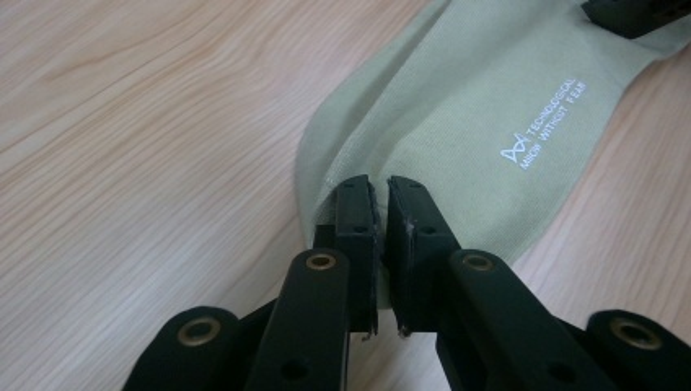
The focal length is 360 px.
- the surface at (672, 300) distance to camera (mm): 115
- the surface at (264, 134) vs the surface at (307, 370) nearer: surface at (307, 370)
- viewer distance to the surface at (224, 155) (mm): 120
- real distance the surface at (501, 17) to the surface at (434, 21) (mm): 26
